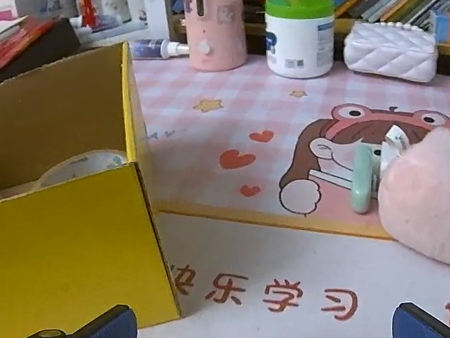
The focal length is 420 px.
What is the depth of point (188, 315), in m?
0.254
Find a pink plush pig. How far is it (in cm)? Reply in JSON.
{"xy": [449, 203], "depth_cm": 24.2}
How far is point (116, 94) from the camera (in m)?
0.351
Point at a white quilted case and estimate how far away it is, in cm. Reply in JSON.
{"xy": [391, 52], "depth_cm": 48.8}
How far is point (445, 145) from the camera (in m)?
0.254
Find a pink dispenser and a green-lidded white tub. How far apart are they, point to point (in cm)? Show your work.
Pink dispenser: pixel (212, 13), depth ≈ 50.5 cm
Green-lidded white tub: pixel (300, 38), depth ≈ 48.8 cm
Offset across the image ≈ 12.2 cm
Depth offset = 50.5 - 48.8 = 1.7 cm
Distance = sqrt(offset across the image^2 + depth offset^2) = sqrt(12.2^2 + 1.7^2) = 12.3 cm
